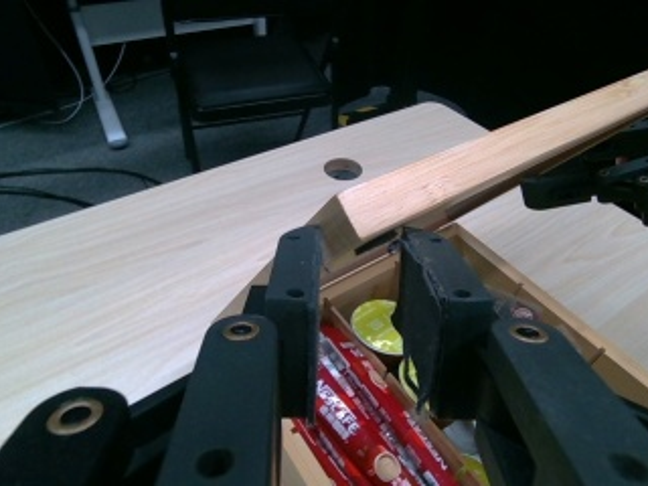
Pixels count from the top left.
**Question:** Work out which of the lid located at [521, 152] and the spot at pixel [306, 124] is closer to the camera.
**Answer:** the lid located at [521, 152]

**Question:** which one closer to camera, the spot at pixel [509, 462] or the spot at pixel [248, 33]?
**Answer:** the spot at pixel [509, 462]

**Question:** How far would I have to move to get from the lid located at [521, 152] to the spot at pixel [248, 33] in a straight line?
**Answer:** 219.4 centimetres

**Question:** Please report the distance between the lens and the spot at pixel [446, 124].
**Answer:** 67.2 centimetres

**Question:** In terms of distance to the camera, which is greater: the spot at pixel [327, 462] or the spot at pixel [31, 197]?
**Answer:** the spot at pixel [31, 197]

